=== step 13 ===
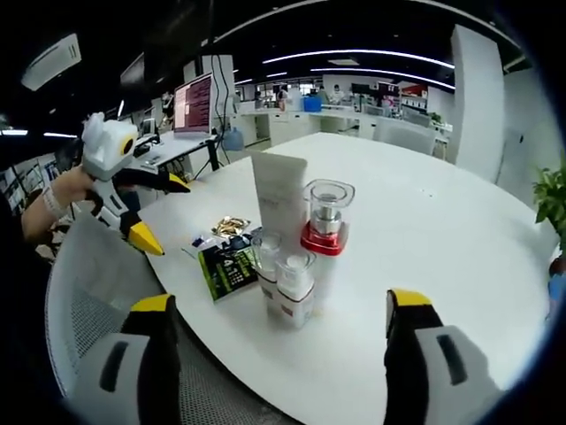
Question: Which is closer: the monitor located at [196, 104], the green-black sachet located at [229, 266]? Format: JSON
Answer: {"value": "green-black sachet"}

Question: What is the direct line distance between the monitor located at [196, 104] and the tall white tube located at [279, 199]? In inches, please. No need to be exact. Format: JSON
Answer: {"value_in": 25}

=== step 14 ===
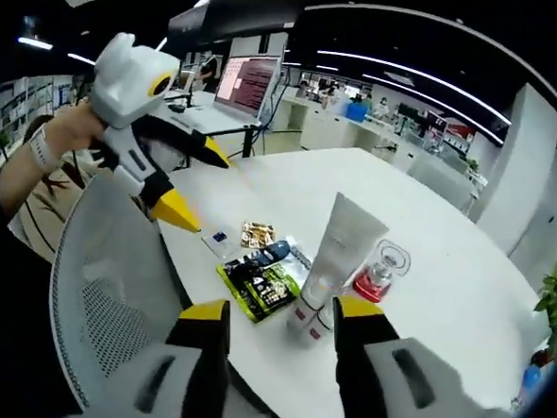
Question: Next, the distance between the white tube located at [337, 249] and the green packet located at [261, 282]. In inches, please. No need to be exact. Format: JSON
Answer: {"value_in": 6}

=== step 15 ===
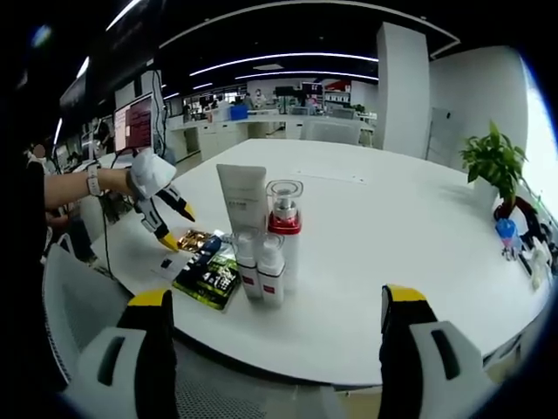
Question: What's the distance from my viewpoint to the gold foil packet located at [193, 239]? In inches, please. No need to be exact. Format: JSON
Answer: {"value_in": 14}

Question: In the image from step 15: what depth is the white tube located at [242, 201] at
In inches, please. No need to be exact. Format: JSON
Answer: {"value_in": 8}

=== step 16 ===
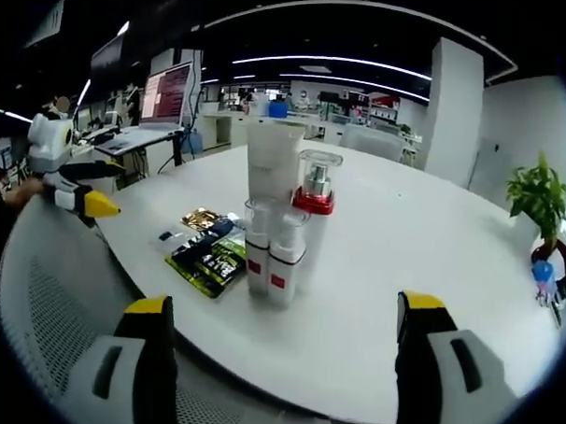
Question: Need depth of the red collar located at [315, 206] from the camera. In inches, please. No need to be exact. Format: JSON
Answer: {"value_in": 7}

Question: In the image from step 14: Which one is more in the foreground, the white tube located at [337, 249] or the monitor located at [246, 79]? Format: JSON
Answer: {"value": "white tube"}

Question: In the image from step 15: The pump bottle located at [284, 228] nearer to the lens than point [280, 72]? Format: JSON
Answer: {"value": true}

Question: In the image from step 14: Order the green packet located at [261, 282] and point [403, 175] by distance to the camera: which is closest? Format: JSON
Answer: {"value": "green packet located at [261, 282]"}

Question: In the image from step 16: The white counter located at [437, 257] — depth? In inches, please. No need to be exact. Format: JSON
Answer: {"value_in": 12}

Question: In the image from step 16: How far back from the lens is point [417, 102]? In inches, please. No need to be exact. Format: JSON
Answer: {"value_in": 149}

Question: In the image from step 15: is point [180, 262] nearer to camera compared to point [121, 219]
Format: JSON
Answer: {"value": true}

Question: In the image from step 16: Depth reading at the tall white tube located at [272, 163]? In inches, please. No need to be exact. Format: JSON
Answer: {"value_in": 7}

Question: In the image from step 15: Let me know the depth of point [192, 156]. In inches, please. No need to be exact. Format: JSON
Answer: {"value_in": 139}

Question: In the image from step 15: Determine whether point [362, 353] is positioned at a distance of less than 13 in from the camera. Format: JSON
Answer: {"value": true}

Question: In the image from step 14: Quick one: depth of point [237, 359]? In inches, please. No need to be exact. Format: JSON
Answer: {"value_in": 8}

